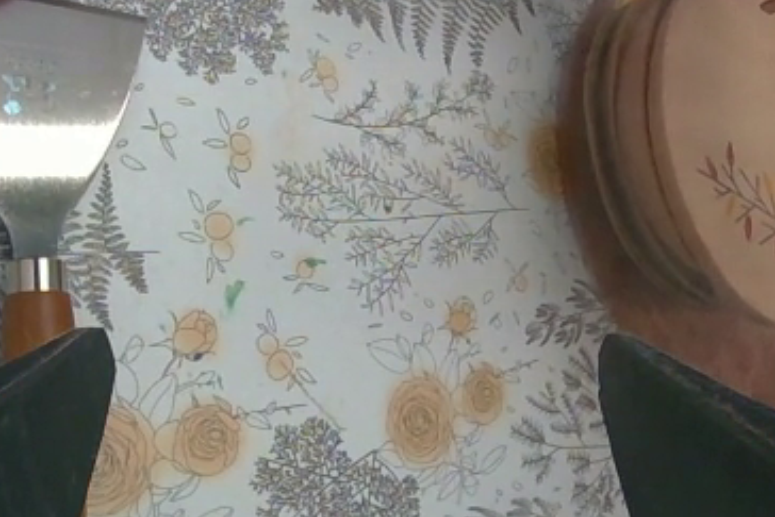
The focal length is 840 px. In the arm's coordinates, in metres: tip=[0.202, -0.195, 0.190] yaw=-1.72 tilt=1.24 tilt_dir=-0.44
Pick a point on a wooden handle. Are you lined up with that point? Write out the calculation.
Wooden handle: pixel (39, 318)
Spot straight below the gripper: (32, 407)
Offset right in the picture ≈ -0.007 m
Offset up in the picture ≈ 0.026 m
Picture right, in the arm's axes = (cos(yaw), sin(yaw)) = (cos(-1.72), sin(-1.72)) = (-0.149, -0.989)
Picture up, in the arm's axes = (-sin(yaw), cos(yaw)) = (0.989, -0.149)
Move = offset right × picture right + offset up × picture up = -0.007 × (-0.149, -0.989) + 0.026 × (0.989, -0.149) = (0.027, 0.003) m
New position = tip + move = (0.202, -0.195) + (0.027, 0.003) = (0.229, -0.192) m
Length of the move = √(0.027² + 0.003²) = 0.027 m
Lined up (within 0.02 m)? 0.027 ≥ 0.02, so no
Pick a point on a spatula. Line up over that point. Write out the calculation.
Spatula: pixel (24, 75)
Spot straight below the gripper: (32, 407)
Offset right in the picture ≈ -0.017 m
Offset up in the picture ≈ 0.113 m
Picture right, in the arm's axes = (cos(yaw), sin(yaw)) = (cos(-1.72), sin(-1.72)) = (-0.149, -0.989)
Picture up, in the arm's axes = (-sin(yaw), cos(yaw)) = (0.989, -0.149)
Move = offset right × picture right + offset up × picture up = -0.017 × (-0.149, -0.989) + 0.113 × (0.989, -0.149) = (0.114, 0.000) m
New position = tip + move = (0.202, -0.195) + (0.114, 0.000) = (0.316, -0.195) m
Length of the move = √(0.114² + 0.000²) = 0.114 m
Lined up before the move (within 0.02 m)? 0.114 ≥ 0.02, so no
